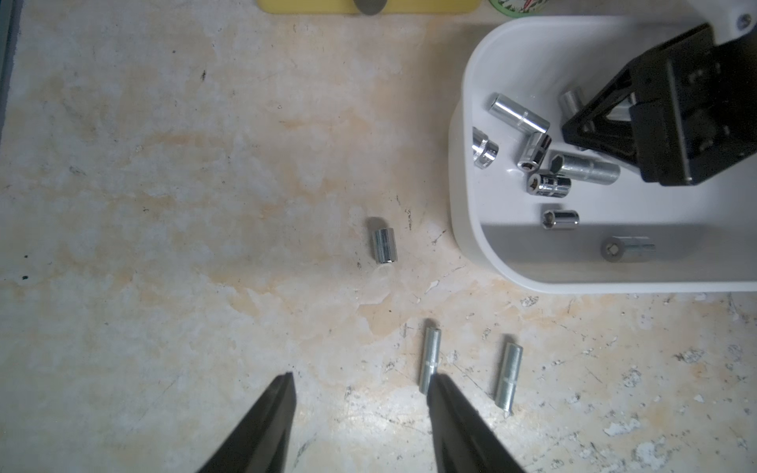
Prompt: How far must the jaws travel forward to reach the level of the long socket?
Response: ~80 mm

Prompt: Left or right: which way must the jaws travel to line up with the long socket?
Response: right

